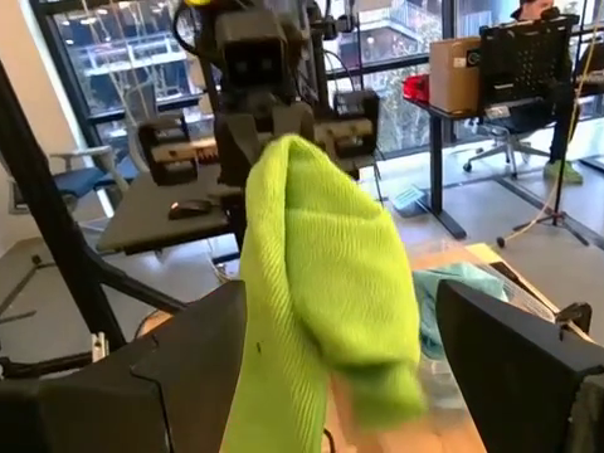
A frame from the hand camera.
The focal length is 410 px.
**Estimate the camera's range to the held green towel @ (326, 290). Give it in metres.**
0.149 m.

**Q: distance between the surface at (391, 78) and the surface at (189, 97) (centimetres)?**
173.2 cm.

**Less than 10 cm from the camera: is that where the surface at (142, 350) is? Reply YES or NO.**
YES.

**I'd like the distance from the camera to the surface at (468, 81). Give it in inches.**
86.8 in.

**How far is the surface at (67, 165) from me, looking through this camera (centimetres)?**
321.0 cm.

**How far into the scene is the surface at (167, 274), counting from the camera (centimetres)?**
273.3 cm.

